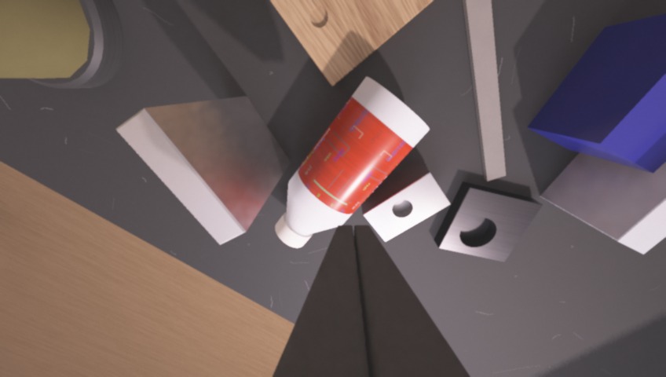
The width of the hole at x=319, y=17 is 1.2 cm.
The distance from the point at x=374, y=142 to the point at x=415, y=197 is 6.6 cm.
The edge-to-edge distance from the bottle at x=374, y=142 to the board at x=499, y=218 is 7.0 cm.
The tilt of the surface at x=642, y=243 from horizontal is 10 degrees.
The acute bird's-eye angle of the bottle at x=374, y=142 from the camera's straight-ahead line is 33 degrees.
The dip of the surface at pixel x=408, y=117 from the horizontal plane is 9 degrees.
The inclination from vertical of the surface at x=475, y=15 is 90 degrees.
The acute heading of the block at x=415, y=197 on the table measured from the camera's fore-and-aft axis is 49 degrees.
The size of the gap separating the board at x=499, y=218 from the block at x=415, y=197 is 2.0 cm.
